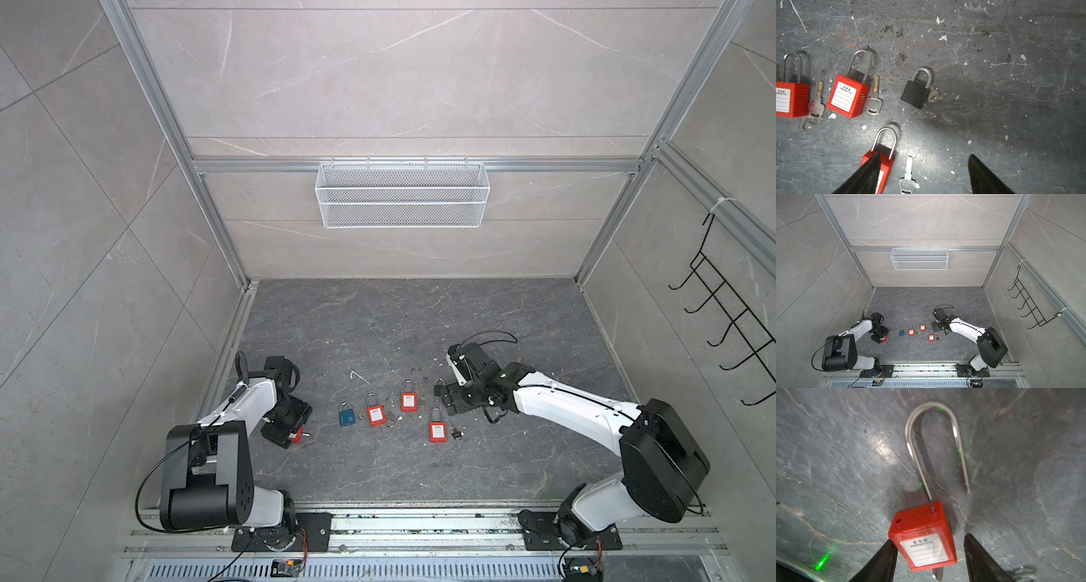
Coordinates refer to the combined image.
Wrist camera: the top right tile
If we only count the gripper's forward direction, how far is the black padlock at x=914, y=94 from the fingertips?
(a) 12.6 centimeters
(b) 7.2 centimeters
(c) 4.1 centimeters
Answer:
(b) 7.2 centimeters
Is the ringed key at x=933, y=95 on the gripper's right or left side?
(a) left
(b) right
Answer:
(b) right
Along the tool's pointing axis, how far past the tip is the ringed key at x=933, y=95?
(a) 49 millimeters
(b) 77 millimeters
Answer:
(b) 77 millimeters
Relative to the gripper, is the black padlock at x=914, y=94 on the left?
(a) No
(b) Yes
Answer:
(b) Yes
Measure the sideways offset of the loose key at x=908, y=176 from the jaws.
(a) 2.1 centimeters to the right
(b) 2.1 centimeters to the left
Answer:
(b) 2.1 centimeters to the left
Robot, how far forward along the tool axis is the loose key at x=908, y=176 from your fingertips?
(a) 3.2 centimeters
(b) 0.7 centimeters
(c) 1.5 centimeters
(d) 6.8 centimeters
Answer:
(a) 3.2 centimeters
